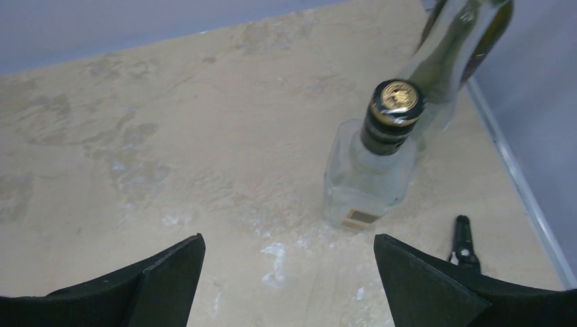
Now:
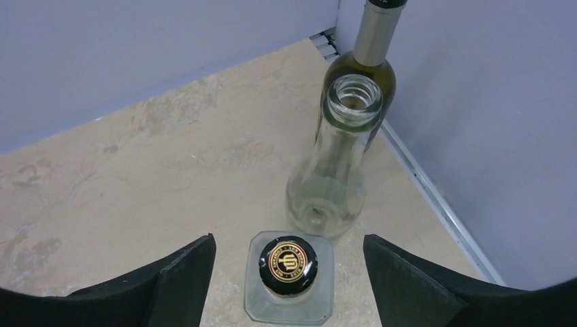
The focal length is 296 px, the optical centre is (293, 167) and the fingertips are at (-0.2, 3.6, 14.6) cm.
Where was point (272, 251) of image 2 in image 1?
[385, 87]
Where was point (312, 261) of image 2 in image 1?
[420, 101]
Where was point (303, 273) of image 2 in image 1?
[411, 107]
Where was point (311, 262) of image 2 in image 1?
[419, 102]
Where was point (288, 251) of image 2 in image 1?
[401, 88]
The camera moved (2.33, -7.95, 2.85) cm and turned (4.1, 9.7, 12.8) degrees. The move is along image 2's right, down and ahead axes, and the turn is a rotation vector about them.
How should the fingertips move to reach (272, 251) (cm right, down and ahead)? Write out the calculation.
Match in image 1: (385, 87)
Lens distortion: small
With the camera's turn undone = (385, 87) rotated by (-4.1, -9.7, -12.8) degrees = (315, 99)
Parallax in y = 99 - 251 = -152 px
Pixels from centre = 99 - 167 = -68 px
Depth = (focal length × move down - pixels from centre × move ahead) / parallax = (296 × (-7.95) - (-68) × 2.85) / (-152) = (-2353.2 - (-193.8)) / (-152) = -2159.4 / (-152) = 14.2 cm
Right of the camera = (x - centre x) × depth / focal length = (272 - 293) × 14.2 / 296 = -1.0 cm
Down from the camera = (y - centre y) × depth / focal length = (251 - 167) × 14.2 / 296 = 4.0 cm
From the fingertips = (right, down, depth) - fingertips = (-1.0, 4.0, 14.2) - (-0.2, 3.6, 14.6) = (-0.8, 0.4, -0.4) cm
If I closed now, would that point be between the fingertips? yes
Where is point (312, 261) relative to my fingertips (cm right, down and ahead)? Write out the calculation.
Match in image 1: (420, 101)
Lens distortion: small
With the camera's turn undone = (420, 101) rotated by (-4.1, -9.7, -12.8) degrees = (349, 106)
Parallax in y = 106 - 261 = -155 px
Pixels from centre = 106 - 167 = -61 px
Depth = (focal length × move down - pixels from centre × move ahead) / parallax = (296 × (-7.95) - (-61) × 2.85) / (-155) = (-2353.2 - (-173.85)) / (-155) = -2179.35 / (-155) = 14.1 cm
Right of the camera = (x - centre x) × depth / focal length = (312 - 293) × 14.1 / 296 = 0.9 cm
Down from the camera = (y - centre y) × depth / focal length = (261 - 167) × 14.1 / 296 = 4.5 cm
From the fingertips = (right, down, depth) - fingertips = (0.9, 4.5, 14.1) - (-0.2, 3.6, 14.6) = (1.1, 0.9, -0.5) cm
If I closed now, would that point be between the fingertips? yes
